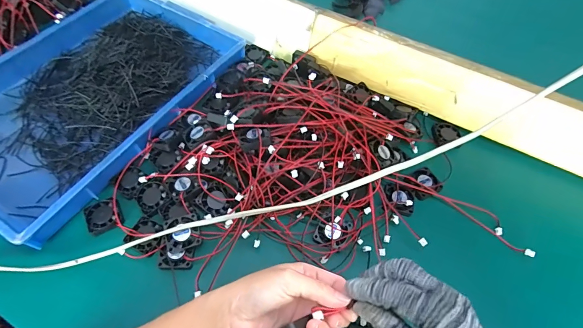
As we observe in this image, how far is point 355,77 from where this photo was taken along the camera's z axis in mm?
549

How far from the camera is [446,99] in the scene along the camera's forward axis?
49.9cm

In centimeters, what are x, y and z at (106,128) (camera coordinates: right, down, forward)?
(-27.6, -5.2, 48.9)

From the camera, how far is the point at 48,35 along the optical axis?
1.841ft

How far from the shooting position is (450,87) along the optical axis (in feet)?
1.599

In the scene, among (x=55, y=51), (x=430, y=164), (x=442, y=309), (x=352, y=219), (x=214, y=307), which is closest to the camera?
(x=442, y=309)

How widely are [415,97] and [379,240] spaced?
24.5 centimetres

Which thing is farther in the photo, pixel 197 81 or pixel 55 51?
pixel 55 51

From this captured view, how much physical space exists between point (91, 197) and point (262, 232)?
0.749 ft

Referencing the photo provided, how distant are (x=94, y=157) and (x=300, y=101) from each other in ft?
0.994

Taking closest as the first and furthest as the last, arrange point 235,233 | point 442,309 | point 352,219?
1. point 442,309
2. point 235,233
3. point 352,219

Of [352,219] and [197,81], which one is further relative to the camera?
[197,81]

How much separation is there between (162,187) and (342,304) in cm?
28.1

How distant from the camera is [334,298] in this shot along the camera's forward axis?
277 millimetres

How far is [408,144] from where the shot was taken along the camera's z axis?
50.9cm

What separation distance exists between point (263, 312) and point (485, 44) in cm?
85.5

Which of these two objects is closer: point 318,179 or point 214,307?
point 214,307

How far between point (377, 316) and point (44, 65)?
0.644 m

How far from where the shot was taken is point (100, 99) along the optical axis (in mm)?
493

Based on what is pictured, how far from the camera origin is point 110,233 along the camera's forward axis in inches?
16.10

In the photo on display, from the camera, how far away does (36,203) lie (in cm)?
42.9

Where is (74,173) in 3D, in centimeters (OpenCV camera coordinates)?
(-29.6, 1.3, 44.7)

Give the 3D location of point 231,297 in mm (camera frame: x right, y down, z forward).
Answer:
(-53, 117, 287)
